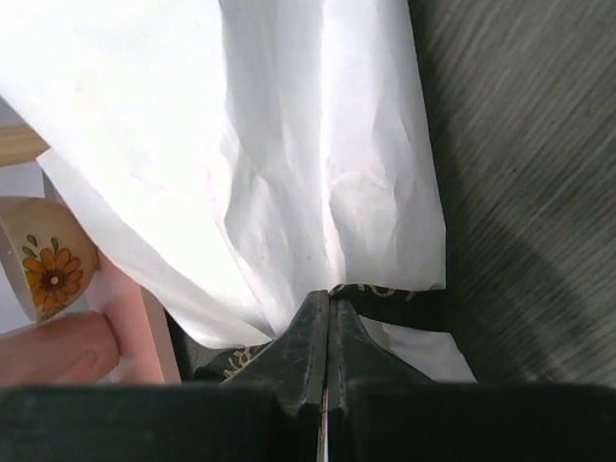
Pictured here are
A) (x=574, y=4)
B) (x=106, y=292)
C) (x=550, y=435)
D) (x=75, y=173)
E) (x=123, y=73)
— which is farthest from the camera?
(x=106, y=292)

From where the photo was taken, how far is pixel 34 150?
0.386 meters

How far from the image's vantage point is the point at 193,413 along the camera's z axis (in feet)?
0.107

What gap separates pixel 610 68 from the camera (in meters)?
0.122

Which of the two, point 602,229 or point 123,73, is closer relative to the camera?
point 602,229

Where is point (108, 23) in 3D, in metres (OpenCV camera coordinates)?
(-0.073, -0.076, 0.181)

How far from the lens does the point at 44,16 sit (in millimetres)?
187

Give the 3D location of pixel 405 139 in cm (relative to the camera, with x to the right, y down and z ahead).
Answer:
(3.1, -2.9, 15.1)

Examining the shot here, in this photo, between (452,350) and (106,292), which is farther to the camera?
(106,292)

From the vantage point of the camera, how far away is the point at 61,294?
408mm

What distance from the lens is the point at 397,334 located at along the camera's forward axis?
0.157 m

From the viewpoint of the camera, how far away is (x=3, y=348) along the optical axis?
0.424m

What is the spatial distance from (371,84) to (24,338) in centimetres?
42.1

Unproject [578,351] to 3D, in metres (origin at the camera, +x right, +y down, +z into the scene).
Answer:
(0.089, 0.040, 0.149)

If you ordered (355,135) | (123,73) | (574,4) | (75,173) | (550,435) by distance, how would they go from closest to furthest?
1. (550,435)
2. (574,4)
3. (355,135)
4. (123,73)
5. (75,173)

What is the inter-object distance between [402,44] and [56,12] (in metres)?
0.131

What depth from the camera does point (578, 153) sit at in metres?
0.134

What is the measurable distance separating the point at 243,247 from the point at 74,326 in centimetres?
36.3

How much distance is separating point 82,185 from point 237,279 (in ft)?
0.294

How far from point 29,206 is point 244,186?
0.314 metres

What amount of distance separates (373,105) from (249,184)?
0.050 metres

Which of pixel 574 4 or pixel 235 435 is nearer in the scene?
pixel 235 435

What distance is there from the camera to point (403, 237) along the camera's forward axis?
15.5cm
